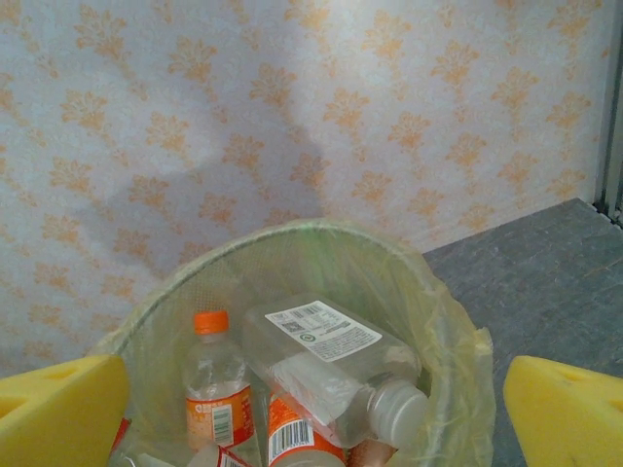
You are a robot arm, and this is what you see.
hand-cam up/down offset from the gripper's centerline to the upended bottle at (x=219, y=413) - down 20.6 centimetres
Euclidean distance to the white-labelled bottle at (x=341, y=370) from fingertips - 18.2 centimetres
measured fingertip distance to the bin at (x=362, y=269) - 23.1 centimetres
the upended bottle at (x=219, y=413) lateral offset from jaws - left 8.1 centimetres
